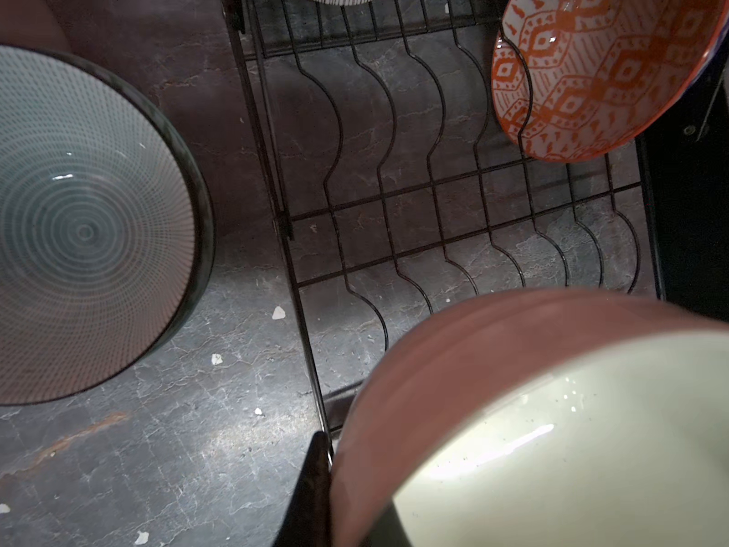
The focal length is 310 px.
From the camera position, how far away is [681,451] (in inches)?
3.59

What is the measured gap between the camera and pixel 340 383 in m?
0.218

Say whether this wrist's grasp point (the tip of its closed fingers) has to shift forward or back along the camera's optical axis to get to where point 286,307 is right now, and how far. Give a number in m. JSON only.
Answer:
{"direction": "forward", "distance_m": 0.112}

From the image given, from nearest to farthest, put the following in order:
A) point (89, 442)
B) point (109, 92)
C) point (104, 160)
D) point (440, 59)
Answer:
point (109, 92), point (104, 160), point (89, 442), point (440, 59)

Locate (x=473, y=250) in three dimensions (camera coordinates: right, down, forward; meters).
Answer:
(0.081, -0.016, 0.241)

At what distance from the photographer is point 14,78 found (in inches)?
3.87

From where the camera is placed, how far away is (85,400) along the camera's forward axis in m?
0.175

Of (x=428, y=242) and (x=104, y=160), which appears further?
(x=428, y=242)

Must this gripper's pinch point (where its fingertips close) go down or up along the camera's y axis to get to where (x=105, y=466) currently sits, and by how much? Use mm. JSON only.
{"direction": "down", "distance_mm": 63}

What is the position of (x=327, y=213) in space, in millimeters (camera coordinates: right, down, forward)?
(-27, -39, 210)

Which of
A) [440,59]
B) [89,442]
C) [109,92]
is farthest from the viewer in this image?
[440,59]

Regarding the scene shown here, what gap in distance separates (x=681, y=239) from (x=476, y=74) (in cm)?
18.1

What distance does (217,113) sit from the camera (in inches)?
7.43

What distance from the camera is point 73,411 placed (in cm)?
17.4

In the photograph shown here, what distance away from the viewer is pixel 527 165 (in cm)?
25.1

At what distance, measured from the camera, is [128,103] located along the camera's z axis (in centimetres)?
10.1

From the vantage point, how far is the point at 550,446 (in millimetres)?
112

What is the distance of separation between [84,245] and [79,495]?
0.153 m

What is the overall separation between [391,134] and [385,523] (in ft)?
0.690

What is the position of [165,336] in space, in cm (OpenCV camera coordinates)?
(-7.8, 2.3, 11.4)

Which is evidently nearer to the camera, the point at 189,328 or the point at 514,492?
the point at 514,492

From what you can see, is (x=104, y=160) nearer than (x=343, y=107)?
Yes

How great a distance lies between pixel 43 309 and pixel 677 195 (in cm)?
38.0

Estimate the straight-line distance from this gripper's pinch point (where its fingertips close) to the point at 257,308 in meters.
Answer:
0.127

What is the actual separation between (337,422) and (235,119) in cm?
20.4

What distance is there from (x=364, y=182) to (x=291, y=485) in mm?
204

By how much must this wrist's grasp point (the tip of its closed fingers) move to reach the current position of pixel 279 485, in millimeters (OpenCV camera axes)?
(-51, 87, 115)
